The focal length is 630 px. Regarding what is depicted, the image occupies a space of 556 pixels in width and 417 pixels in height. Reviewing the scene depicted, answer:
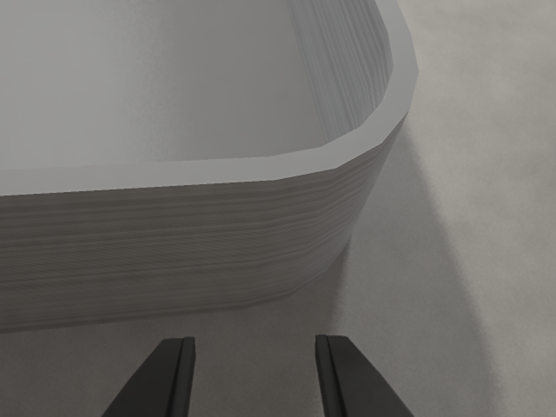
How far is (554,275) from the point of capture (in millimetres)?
238

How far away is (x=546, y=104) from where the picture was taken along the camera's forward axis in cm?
29.1

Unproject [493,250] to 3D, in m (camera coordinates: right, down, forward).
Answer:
(0.081, 0.016, 0.240)

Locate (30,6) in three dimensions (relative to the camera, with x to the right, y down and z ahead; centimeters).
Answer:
(-10.7, -8.7, 27.2)

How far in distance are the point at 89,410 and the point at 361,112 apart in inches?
4.99

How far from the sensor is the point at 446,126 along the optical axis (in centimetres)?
27.4

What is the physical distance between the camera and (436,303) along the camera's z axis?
0.734 ft

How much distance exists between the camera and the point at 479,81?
11.54 inches

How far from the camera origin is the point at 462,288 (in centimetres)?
22.9

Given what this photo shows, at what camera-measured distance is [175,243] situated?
168mm

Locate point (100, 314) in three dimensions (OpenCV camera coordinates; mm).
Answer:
(-55, 33, 195)

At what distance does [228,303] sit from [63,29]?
144mm

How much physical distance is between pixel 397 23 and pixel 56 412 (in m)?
0.153

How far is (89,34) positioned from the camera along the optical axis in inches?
10.56

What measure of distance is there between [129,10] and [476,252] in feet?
0.588

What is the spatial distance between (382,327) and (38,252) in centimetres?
11.5

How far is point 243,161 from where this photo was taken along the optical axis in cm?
15.3
